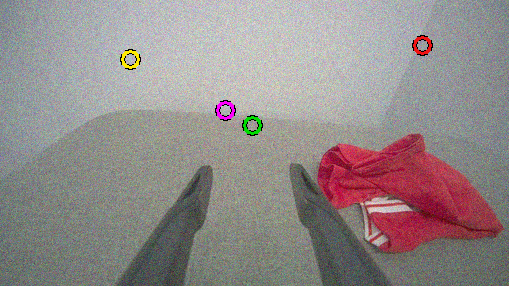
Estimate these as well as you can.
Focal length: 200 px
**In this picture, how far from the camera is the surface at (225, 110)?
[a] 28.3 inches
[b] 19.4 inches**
a

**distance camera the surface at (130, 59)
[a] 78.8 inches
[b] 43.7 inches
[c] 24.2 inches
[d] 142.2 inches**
c

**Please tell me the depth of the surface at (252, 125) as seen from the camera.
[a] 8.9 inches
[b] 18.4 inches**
b

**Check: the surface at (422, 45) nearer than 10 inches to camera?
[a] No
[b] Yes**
a

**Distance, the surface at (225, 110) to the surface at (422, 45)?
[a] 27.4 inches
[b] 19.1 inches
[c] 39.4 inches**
a

